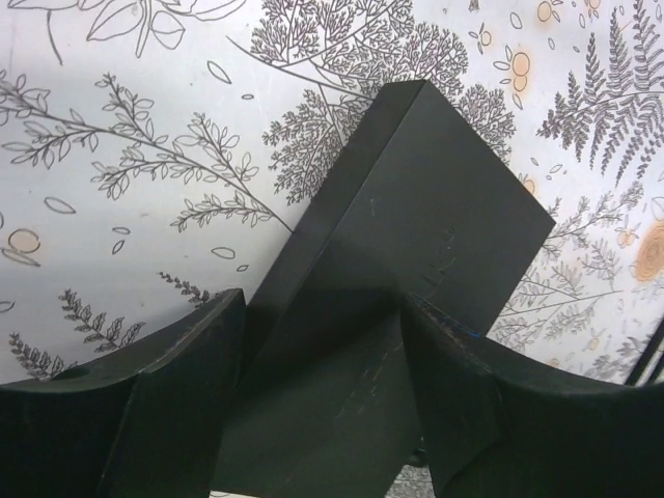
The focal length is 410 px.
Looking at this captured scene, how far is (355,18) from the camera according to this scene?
0.141 metres

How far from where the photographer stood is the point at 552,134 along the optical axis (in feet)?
0.662

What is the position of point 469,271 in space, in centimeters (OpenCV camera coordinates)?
(5.9, 0.8, 16.6)

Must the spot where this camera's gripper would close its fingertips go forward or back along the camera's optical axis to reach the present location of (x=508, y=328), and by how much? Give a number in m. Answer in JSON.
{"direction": "forward", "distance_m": 0.083}

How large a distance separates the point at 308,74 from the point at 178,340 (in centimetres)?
9.8

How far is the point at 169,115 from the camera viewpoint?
12.4 centimetres

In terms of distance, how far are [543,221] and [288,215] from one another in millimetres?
113

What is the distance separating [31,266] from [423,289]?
13.2 cm

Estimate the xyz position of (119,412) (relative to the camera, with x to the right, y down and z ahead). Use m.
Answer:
(-0.032, 0.025, 0.064)

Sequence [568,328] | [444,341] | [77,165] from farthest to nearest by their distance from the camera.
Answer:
1. [568,328]
2. [77,165]
3. [444,341]

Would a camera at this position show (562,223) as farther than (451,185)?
Yes

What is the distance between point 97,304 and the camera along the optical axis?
131 millimetres

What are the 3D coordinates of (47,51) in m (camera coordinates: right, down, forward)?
(-0.074, -0.054, 0.107)

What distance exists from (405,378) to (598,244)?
0.168 meters

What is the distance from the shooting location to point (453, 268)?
161mm

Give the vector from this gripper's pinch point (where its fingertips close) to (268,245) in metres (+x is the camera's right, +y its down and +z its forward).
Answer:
(-0.019, -0.021, 0.002)

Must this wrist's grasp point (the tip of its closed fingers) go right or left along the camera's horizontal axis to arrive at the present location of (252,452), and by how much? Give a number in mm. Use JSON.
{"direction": "left", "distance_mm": 24}

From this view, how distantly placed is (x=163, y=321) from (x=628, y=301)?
30.9 cm

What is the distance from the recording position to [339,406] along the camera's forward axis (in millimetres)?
156

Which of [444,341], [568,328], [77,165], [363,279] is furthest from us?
[568,328]

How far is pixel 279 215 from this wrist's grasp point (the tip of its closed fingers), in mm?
35

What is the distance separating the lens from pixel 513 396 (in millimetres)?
63

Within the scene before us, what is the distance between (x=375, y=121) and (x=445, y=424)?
9.9 centimetres

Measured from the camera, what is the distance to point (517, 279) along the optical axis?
0.182 metres

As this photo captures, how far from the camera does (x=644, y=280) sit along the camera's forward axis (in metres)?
0.288

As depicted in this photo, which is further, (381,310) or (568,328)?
(568,328)

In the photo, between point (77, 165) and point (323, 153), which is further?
point (323, 153)
